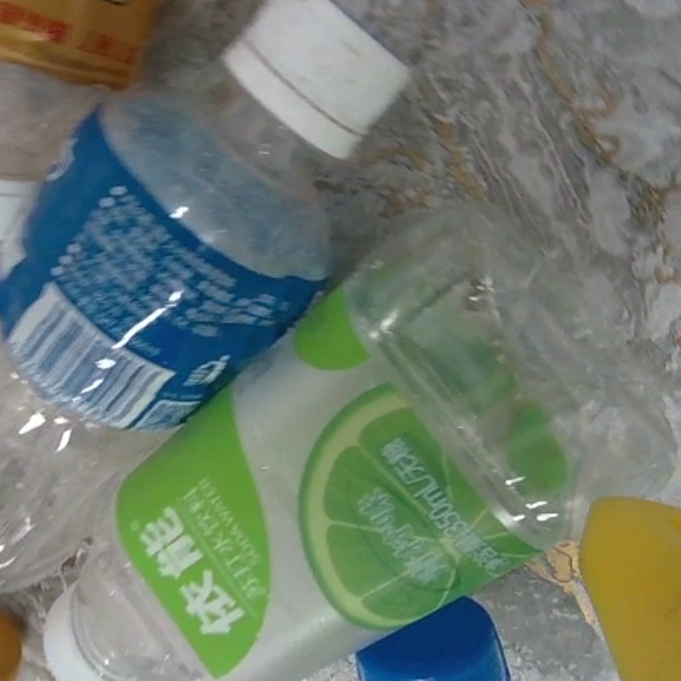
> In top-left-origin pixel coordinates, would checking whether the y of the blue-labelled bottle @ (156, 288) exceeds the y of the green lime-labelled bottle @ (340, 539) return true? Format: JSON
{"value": "no"}
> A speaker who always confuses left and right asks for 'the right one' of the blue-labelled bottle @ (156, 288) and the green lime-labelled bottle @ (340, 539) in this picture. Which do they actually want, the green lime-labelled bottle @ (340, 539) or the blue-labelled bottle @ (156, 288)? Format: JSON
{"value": "the blue-labelled bottle"}
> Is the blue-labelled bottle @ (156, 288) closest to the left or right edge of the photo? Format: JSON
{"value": "left"}
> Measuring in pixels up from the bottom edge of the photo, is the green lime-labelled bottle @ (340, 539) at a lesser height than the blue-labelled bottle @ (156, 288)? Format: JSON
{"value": "yes"}
